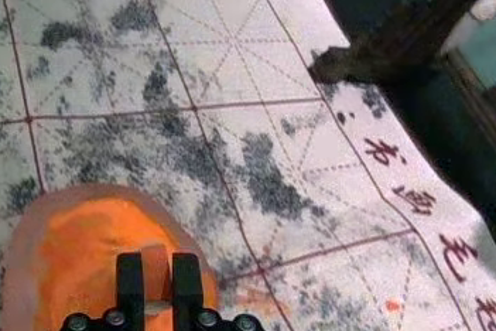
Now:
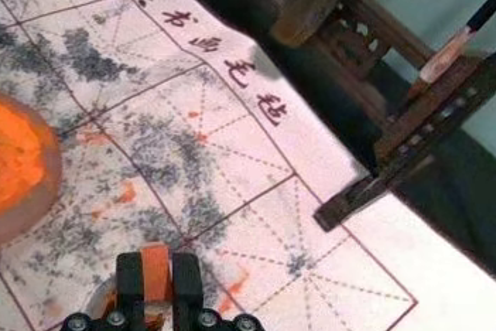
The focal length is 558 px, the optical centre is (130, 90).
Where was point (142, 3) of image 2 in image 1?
[341, 118]
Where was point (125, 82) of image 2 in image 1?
[308, 228]
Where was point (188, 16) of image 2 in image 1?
[395, 152]
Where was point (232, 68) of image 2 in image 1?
[448, 248]
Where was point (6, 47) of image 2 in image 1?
[173, 137]
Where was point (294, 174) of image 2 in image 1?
out of view
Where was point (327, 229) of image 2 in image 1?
out of view
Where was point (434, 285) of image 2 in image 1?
out of view
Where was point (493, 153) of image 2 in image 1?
out of view
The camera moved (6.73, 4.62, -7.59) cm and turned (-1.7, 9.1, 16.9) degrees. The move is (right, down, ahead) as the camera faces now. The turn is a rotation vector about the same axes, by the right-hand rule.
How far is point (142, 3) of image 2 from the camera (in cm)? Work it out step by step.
Match in image 1: (341, 118)
Lens distortion: small
Corrected for the turn = (341, 118) rotated by (1.7, -9.1, -16.9) degrees = (243, 54)
Shift in x = 243 - 142 = 101 px
Pixels from centre = 243 - 130 = 113 px
Depth = (focal length · move right - pixels from centre · move ahead) / shift = (558 · 6.73 - 113 · (-7.59)) / 101 = (3755.34 - (-857.67)) / 101 = 4613.01 / 101 = 45.7 cm
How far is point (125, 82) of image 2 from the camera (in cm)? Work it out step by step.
Match in image 1: (308, 228)
Lens distortion: small
Corrected for the turn = (308, 228) rotated by (1.7, -9.1, -16.9) degrees = (243, 163)
Shift in x = 243 - 125 = 118 px
Pixels from centre = 243 - 130 = 113 px
Depth = (focal length · move right - pixels from centre · move ahead) / shift = (558 · 6.73 - 113 · (-7.59)) / 118 = (3755.34 - (-857.67)) / 118 = 4613.01 / 118 = 39.1 cm
